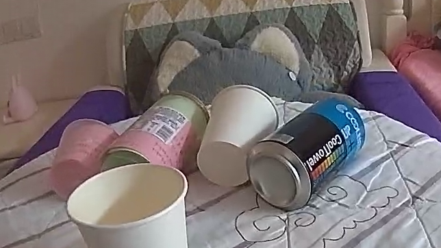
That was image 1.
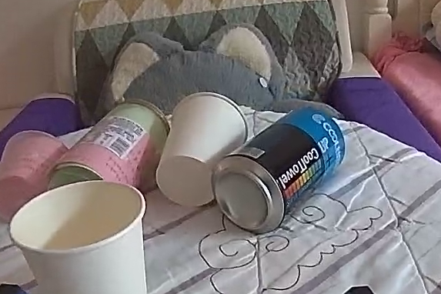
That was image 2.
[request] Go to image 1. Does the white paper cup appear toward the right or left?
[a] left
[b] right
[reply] a
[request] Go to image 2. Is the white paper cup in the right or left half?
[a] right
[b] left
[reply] b
